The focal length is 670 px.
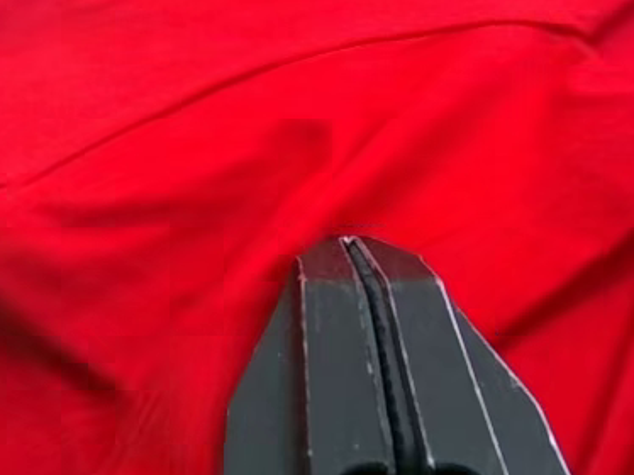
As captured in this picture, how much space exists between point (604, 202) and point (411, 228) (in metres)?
0.029

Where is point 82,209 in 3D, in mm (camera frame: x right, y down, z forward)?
(-34, -4, 96)

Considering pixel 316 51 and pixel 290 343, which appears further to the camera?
pixel 316 51

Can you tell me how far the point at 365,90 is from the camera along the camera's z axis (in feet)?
0.377

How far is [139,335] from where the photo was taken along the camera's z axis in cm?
9.0

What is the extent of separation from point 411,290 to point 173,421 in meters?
0.031

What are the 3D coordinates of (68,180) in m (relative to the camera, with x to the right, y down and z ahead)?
(-0.038, -0.009, 0.099)

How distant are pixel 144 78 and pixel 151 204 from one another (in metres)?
0.029

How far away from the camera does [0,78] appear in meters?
0.114

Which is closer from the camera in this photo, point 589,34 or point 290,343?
point 290,343

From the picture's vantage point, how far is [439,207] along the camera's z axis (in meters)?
0.104

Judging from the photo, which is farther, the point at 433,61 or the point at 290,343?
the point at 433,61

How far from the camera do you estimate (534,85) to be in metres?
0.117

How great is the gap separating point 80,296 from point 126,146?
0.086 ft

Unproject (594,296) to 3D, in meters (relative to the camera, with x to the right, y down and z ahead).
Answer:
(0.039, 0.008, 0.097)

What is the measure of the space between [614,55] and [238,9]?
71 millimetres

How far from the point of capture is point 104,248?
94mm

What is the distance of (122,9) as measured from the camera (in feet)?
0.407

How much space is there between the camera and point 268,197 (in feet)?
0.342

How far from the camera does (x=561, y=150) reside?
10.8cm

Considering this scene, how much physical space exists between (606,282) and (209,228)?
0.058 metres
